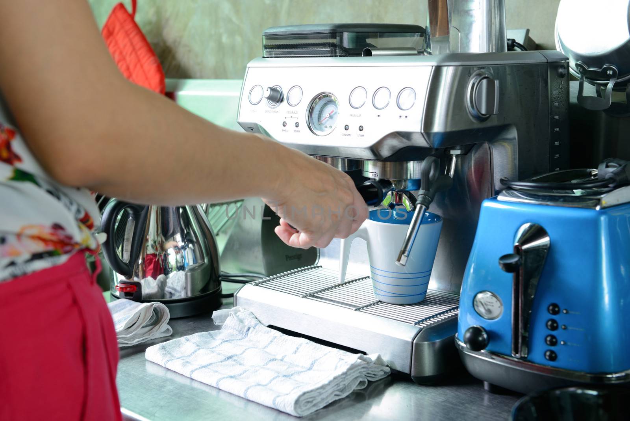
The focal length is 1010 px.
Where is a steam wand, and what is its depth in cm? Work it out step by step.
Pixel: (423, 202)
Edge pixels: (399, 265), (438, 160)
Size in the image = √((438 − 399)² + (265 − 160)²) = 112 px
Actual size ≈ 12.1 cm
Distance = focal length × actual size ÷ size in the image = 1010 × 12.1 ÷ 112 = 109.1 cm
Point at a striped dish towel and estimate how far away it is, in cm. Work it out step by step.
Pixel: (268, 364)
Edge pixels: (147, 348), (384, 377)
Size in the image = √((384 − 147)² + (377 − 348)²) = 239 px
Actual size ≈ 26.5 cm
Distance = focal length × actual size ÷ size in the image = 1010 × 26.5 ÷ 239 = 112.0 cm
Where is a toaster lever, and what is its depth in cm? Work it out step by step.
Pixel: (525, 279)
Edge pixels: (516, 357), (530, 222)
Size in the image = √((530 − 516)² + (357 − 222)²) = 136 px
Actual size ≈ 13.5 cm
Distance = focal length × actual size ÷ size in the image = 1010 × 13.5 ÷ 136 = 100.3 cm
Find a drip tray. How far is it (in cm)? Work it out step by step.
Pixel: (357, 317)
Edge pixels: (238, 290), (453, 341)
Size in the image = √((453 − 238)² + (341 − 290)²) = 221 px
Actual size ≈ 25.7 cm
Distance = focal length × actual size ÷ size in the image = 1010 × 25.7 ÷ 221 = 117.5 cm
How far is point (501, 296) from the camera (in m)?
1.037
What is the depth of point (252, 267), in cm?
155.1
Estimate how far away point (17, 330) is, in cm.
79.5
